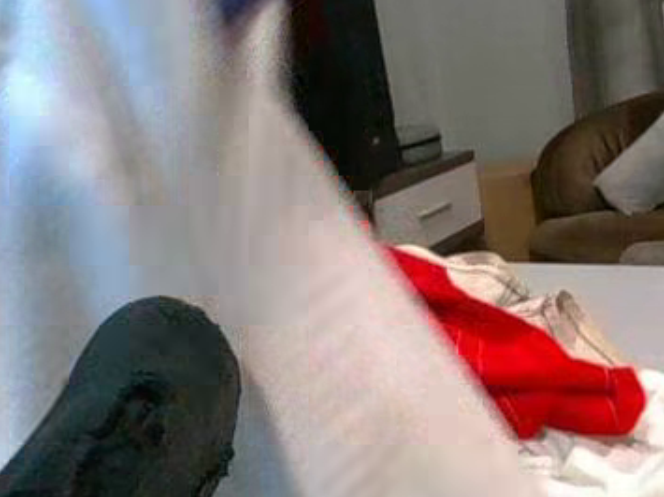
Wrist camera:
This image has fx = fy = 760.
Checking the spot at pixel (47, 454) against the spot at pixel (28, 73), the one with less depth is the spot at pixel (47, 454).
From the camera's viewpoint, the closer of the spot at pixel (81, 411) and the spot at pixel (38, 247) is the spot at pixel (81, 411).
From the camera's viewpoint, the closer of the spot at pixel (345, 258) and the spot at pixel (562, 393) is the spot at pixel (345, 258).
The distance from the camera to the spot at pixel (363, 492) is one hundred thirteen millimetres.
